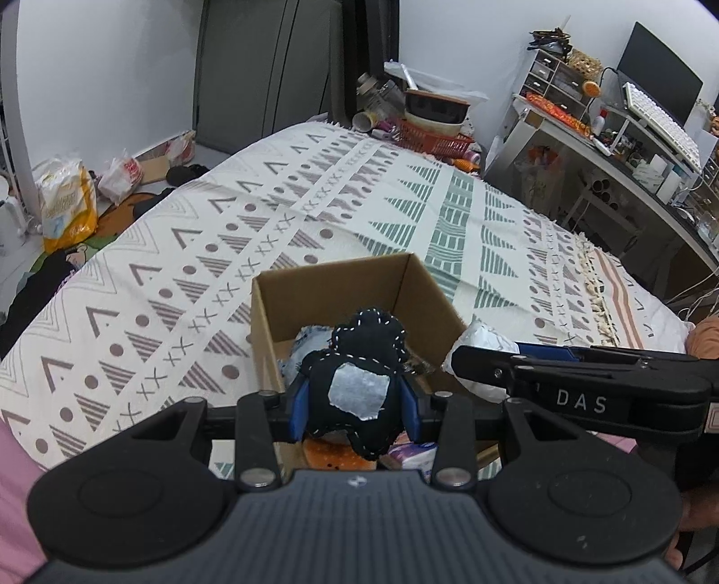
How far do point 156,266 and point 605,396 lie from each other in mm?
435

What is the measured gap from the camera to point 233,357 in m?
0.315

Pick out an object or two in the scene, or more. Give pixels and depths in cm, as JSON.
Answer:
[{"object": "bedspread", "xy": [189, 279], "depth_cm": 36.2}, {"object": "black stitched plush", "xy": [360, 360], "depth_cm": 13.9}, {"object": "open cardboard box", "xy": [406, 288], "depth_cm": 33.3}]

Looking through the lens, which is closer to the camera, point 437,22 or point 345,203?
point 345,203

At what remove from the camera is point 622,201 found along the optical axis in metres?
0.861

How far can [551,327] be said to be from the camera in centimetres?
42.6

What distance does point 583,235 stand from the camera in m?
0.690

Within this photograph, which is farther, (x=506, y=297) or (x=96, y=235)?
(x=96, y=235)

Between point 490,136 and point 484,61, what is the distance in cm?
28.5

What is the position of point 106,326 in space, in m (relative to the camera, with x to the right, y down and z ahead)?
(-0.273, 0.029, 0.291)

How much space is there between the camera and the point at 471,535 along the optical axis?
0.141ft

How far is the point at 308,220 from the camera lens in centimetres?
45.3

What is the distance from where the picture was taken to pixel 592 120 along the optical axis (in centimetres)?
77.8

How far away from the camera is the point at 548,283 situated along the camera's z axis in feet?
1.687

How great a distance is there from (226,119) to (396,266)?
1.484 m

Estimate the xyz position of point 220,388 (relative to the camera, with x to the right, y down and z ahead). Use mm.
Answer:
(-128, 84, 290)

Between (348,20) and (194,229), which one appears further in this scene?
(348,20)

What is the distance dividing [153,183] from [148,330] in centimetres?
118.9
